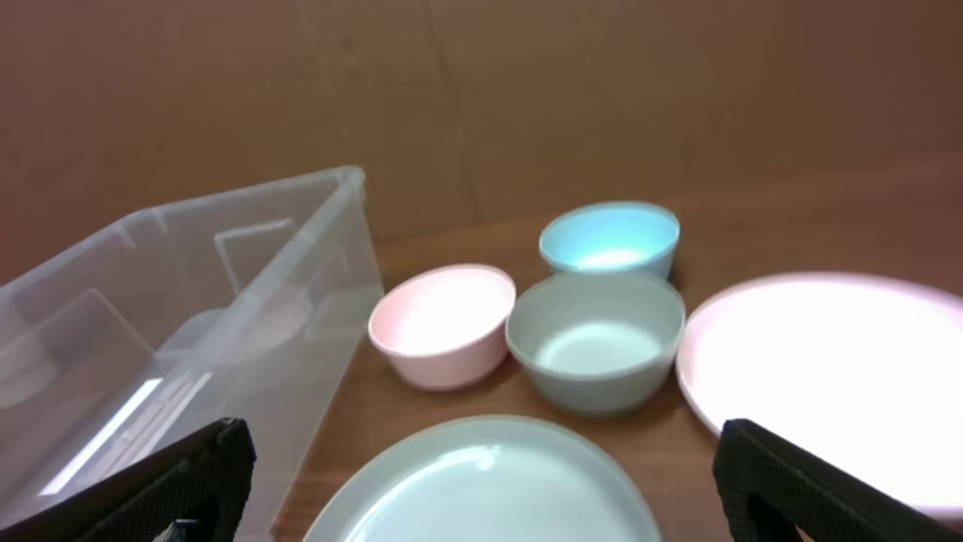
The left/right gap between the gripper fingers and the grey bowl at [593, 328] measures 3.5 inches to the right.
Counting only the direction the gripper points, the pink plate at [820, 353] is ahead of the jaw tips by 7.6 inches.
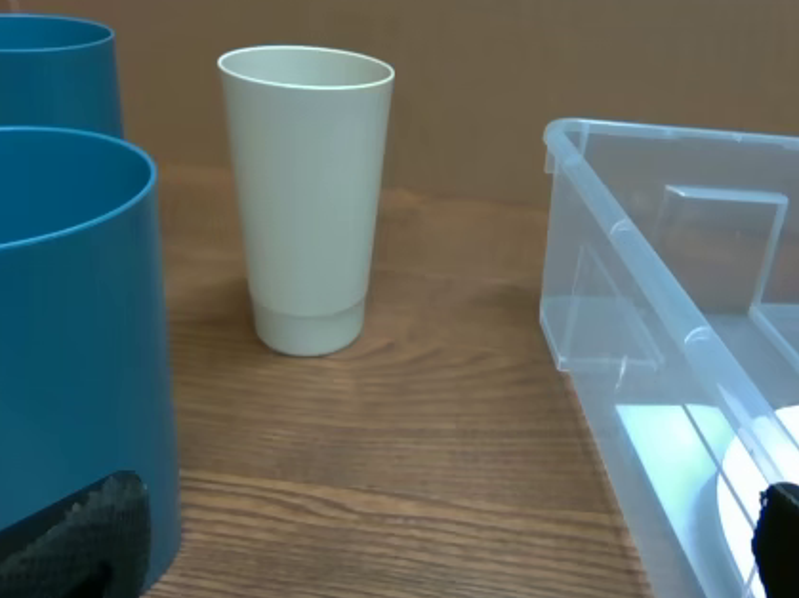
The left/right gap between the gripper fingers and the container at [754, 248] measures 8.3 inches to the right.
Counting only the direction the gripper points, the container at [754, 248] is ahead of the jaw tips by 13.3 inches.
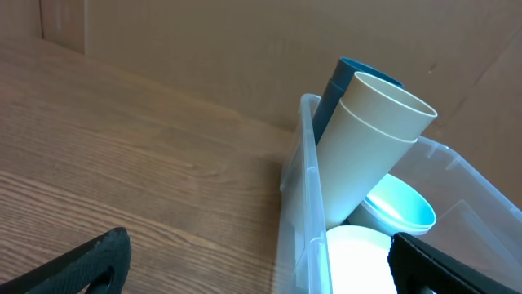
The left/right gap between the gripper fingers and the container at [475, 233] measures 11.3 inches to the right.
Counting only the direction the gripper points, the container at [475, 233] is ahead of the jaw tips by 7.7 inches.
